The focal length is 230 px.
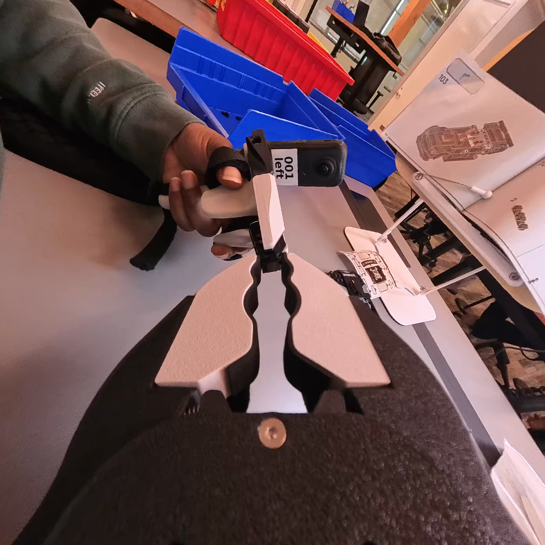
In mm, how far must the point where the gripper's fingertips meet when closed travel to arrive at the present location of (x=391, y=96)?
5977

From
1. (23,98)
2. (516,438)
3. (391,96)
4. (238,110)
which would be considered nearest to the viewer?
(23,98)

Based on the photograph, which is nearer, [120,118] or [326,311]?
[326,311]

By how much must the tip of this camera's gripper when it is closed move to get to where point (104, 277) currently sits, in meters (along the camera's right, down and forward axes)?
(-0.148, 0.013, 0.056)

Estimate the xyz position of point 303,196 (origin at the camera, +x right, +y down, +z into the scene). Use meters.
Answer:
(0.064, -0.157, 0.476)

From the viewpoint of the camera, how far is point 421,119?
0.351 meters

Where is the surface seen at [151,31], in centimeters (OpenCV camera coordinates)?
(-28.9, -57.6, 54.5)

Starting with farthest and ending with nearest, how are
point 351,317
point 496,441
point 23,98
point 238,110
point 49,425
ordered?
point 238,110
point 496,441
point 23,98
point 49,425
point 351,317

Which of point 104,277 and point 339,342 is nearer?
point 339,342

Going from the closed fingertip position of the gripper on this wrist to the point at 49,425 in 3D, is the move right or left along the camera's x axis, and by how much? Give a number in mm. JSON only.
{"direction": "left", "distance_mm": 136}

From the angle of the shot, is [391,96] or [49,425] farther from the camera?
[391,96]

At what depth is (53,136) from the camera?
0.231m

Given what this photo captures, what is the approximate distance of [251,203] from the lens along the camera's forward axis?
15.9 cm

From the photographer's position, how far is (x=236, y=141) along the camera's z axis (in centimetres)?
35.6

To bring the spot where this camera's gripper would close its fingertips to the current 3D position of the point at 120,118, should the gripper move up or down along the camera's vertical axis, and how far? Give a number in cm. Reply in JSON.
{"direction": "up", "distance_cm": 13.8}

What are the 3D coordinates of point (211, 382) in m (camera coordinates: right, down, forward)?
(-0.017, 0.031, 0.064)

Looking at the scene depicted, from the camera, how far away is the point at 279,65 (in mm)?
664

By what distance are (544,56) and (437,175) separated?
17.4 centimetres

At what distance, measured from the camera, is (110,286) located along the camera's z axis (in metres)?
0.199

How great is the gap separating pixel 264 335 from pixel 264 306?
0.117 feet

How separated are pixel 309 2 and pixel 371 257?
6824mm

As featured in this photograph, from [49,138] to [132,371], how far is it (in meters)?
0.291

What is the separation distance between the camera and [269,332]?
25.4 cm

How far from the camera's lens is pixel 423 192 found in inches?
14.47

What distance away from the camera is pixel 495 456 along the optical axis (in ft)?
1.076

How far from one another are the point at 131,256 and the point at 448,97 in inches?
18.53

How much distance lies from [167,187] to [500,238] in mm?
399
